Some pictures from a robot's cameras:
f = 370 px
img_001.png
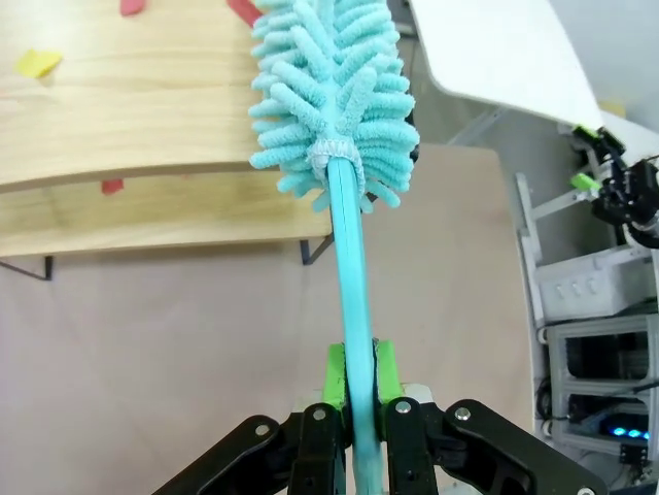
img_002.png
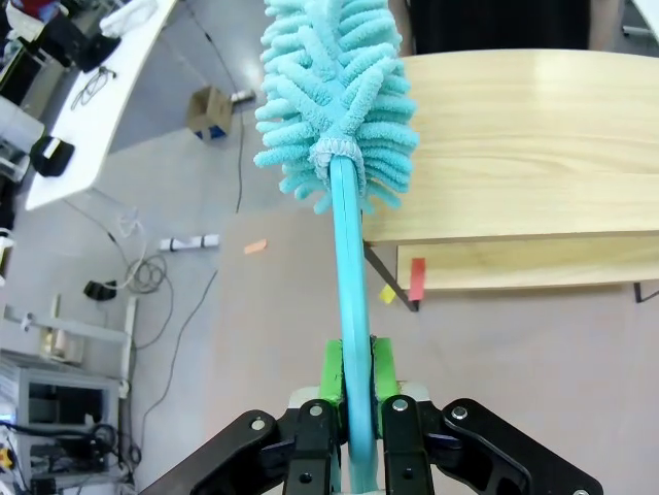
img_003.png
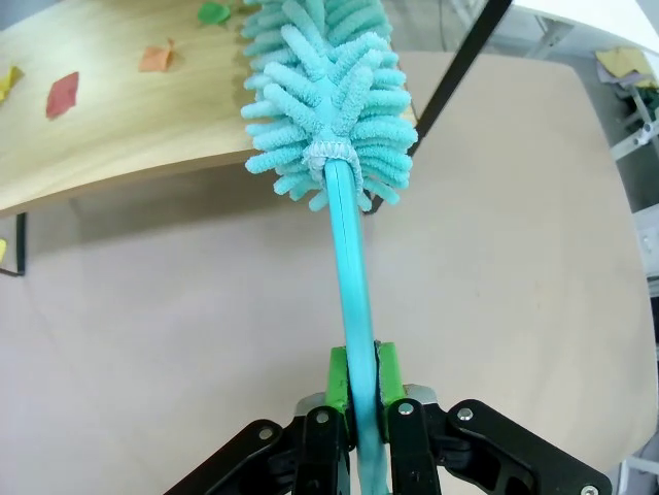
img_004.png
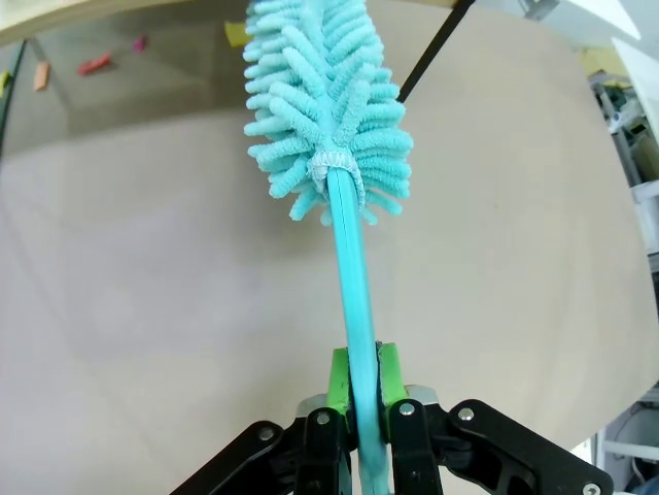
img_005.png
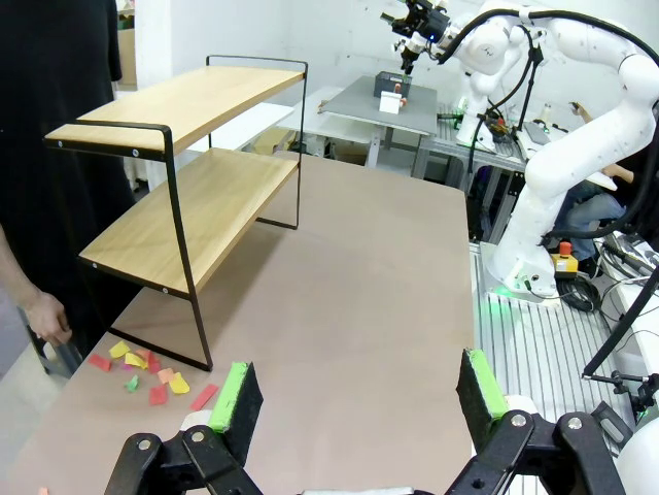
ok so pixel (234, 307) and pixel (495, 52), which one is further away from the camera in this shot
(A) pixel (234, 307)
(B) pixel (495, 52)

(B) pixel (495, 52)

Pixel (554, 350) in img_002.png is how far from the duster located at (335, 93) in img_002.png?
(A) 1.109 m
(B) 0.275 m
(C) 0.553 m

(C) 0.553 m

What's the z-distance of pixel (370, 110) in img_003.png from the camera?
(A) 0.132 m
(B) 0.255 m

(A) 0.132 m

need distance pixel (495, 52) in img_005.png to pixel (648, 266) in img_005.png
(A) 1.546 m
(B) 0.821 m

(B) 0.821 m

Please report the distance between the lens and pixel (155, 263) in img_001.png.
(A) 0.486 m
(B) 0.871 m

(A) 0.486 m

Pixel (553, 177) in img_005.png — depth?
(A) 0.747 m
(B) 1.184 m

(A) 0.747 m

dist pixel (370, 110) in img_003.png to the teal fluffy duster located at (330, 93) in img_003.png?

0.016 m.

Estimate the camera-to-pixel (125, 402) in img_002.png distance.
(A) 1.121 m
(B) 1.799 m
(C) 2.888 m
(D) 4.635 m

(B) 1.799 m

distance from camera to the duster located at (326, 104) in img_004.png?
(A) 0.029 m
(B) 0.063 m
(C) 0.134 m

(C) 0.134 m

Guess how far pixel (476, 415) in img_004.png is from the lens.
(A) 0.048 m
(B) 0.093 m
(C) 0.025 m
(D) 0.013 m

(B) 0.093 m

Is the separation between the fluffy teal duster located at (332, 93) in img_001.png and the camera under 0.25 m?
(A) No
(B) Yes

(B) Yes

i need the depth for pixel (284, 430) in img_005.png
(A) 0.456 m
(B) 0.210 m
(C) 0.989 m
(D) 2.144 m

(A) 0.456 m

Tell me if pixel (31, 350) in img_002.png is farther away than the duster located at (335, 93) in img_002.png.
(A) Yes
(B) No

(A) Yes

